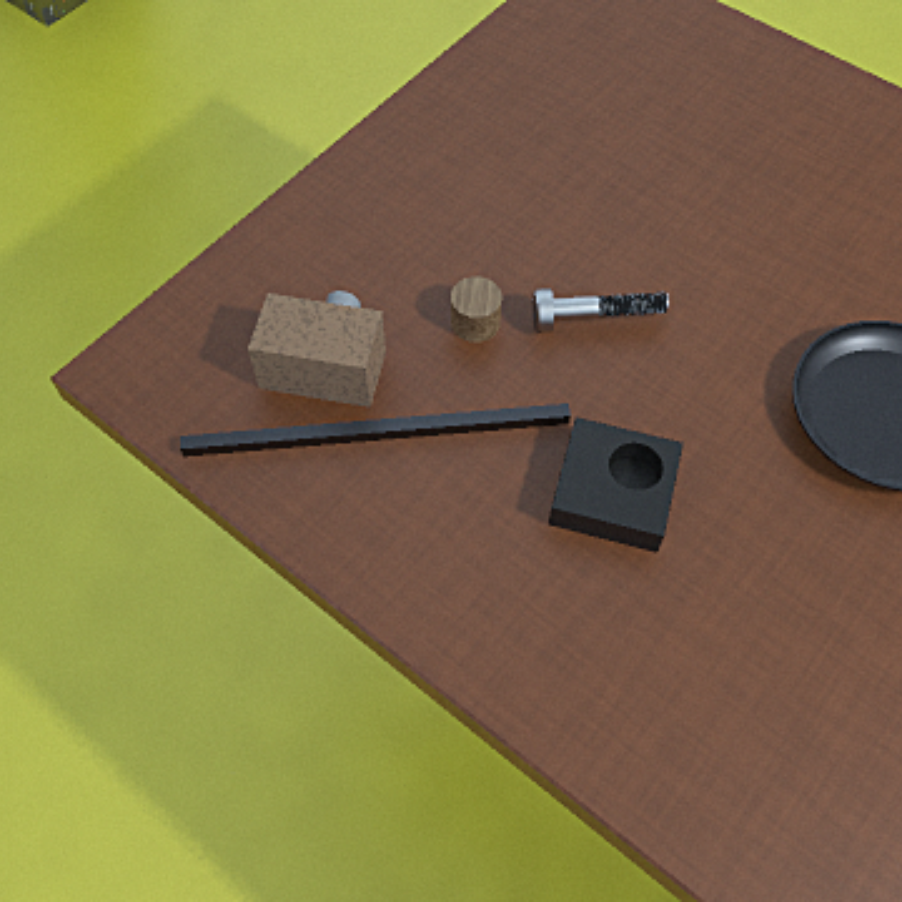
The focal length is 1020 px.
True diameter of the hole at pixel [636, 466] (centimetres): 3.4 centimetres
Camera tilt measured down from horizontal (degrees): 60°
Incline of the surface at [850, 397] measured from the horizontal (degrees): 0°
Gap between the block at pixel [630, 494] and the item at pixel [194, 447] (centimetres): 0.9 centimetres
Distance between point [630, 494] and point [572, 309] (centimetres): 14.9 centimetres
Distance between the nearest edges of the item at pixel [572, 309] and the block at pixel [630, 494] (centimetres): 7.9 centimetres
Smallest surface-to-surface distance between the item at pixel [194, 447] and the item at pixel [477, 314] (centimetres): 6.3 centimetres
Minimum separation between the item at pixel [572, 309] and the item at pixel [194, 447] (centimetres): 6.0 centimetres
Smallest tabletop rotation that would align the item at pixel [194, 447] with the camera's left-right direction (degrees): 6°
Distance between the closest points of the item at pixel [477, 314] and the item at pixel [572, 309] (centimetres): 2.3 centimetres
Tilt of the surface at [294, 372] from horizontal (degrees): 90°
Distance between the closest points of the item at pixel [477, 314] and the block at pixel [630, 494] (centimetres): 9.6 centimetres
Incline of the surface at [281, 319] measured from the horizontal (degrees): 0°
